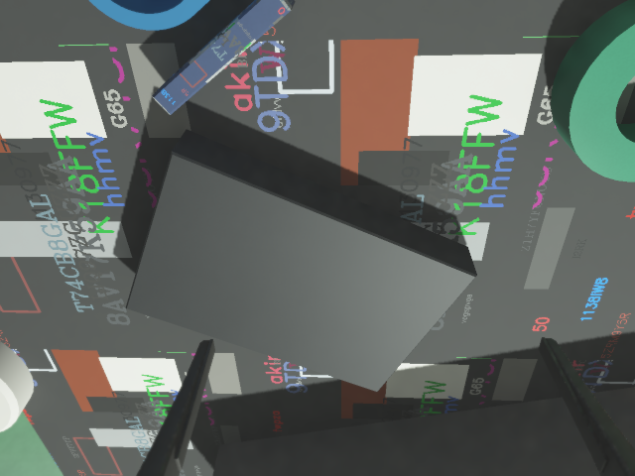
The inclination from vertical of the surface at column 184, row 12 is 90°.
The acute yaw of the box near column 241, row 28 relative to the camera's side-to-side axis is 38°.
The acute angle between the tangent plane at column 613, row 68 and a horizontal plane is 0°.
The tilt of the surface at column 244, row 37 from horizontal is 0°.
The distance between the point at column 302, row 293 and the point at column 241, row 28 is 11 centimetres.
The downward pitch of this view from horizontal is 54°.
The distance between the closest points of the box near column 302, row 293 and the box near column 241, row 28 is 1 centimetre.
